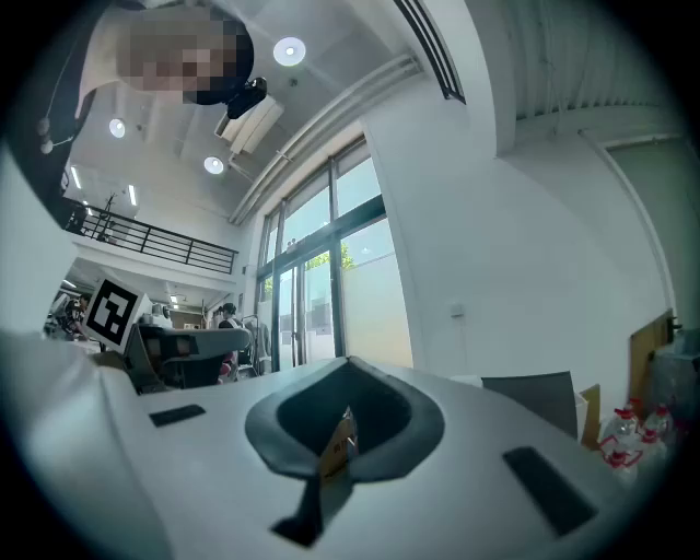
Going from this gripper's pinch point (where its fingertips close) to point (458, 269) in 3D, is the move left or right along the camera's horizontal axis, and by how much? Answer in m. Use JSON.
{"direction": "right", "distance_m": 0.780}

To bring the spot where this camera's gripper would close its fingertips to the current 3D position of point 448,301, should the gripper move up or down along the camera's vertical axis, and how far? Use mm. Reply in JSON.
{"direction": "down", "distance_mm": 118}

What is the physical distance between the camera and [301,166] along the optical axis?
3.003 m

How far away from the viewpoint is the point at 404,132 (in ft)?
5.177

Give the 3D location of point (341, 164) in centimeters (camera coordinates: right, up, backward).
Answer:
(-15.4, 213.3, -277.1)

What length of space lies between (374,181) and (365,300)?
5.475ft

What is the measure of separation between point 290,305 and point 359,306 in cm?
134.5

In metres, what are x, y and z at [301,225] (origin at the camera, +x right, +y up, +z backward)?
(-0.926, 0.975, -2.996)

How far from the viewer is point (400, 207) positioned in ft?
4.707

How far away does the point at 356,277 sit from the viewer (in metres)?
1.998

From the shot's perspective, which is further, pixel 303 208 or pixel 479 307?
pixel 303 208

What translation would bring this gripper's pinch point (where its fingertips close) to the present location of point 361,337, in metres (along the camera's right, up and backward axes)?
(0.136, -0.623, -1.666)

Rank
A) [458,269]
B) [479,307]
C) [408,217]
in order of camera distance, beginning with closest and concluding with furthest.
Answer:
1. [479,307]
2. [458,269]
3. [408,217]

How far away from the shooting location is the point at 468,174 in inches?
42.33

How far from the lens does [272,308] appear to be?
289.7 cm

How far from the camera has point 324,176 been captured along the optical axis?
296.2 centimetres

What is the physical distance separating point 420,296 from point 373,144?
2.045 meters

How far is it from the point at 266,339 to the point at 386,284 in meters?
2.333

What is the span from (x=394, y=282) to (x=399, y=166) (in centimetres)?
124.6

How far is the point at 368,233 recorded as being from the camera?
2.025m

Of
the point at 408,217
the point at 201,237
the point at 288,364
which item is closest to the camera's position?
the point at 408,217

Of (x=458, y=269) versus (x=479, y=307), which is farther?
(x=458, y=269)

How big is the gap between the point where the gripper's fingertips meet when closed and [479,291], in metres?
1.205

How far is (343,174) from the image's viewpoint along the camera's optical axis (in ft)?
8.673

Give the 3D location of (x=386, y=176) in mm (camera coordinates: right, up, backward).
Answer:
(398, 1091, -1608)

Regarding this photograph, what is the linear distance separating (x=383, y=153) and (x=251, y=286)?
144.67 inches

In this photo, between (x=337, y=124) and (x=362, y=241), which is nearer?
(x=362, y=241)
